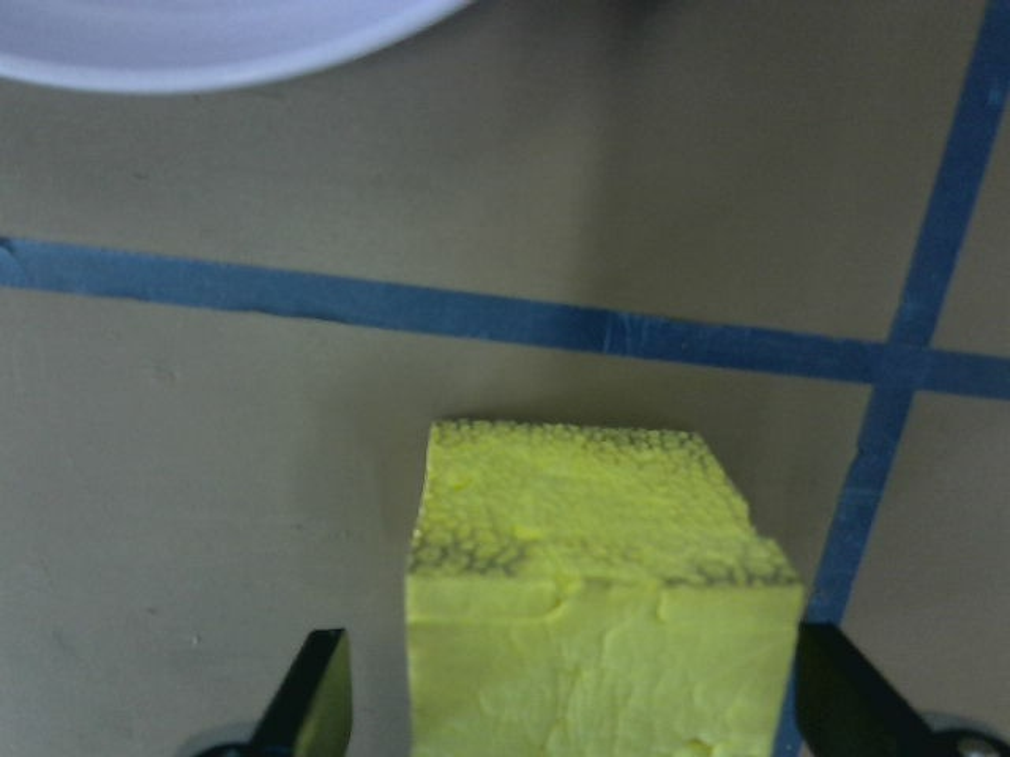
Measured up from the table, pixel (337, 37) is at 26 mm.
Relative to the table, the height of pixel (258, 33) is 20 mm.
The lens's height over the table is 149 mm.
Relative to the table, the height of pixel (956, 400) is 0 mm.
